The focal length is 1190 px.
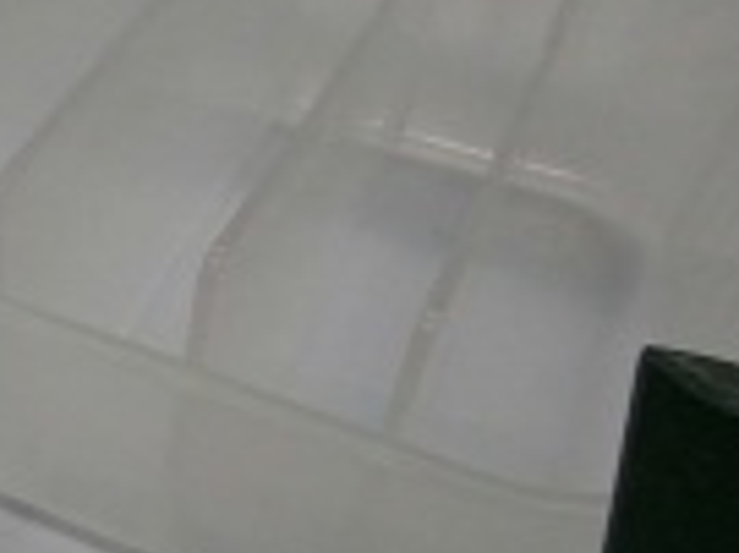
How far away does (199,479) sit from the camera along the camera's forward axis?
155mm

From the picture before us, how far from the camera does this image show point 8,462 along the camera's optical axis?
0.554 ft

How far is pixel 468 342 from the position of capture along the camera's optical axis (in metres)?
0.231

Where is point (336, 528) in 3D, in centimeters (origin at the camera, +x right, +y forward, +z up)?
(-0.4, 15.3, -3.2)

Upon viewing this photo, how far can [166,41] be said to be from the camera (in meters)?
0.192

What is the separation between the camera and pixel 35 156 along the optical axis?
0.496 feet

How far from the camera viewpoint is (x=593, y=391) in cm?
22.7

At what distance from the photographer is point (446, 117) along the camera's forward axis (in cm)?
26.8

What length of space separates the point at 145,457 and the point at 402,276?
9.4 cm

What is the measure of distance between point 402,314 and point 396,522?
0.286 feet

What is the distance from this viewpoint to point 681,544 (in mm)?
100

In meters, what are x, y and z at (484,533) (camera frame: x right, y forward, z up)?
(0.013, 0.145, -0.030)

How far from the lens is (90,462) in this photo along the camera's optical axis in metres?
0.161

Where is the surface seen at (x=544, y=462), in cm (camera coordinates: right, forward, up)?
(2.8, 21.3, -3.2)
